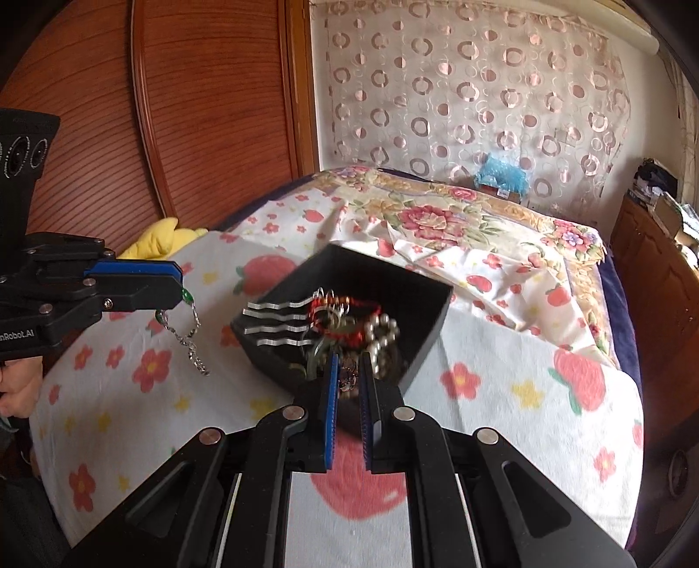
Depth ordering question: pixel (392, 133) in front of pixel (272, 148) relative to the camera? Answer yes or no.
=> No
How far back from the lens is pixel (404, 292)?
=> 22.7 cm
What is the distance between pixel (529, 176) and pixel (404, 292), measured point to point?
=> 188.2 cm
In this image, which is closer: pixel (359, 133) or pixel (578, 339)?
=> Pixel (578, 339)
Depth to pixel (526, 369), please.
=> 20.2 cm
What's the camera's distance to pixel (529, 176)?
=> 142.2 cm
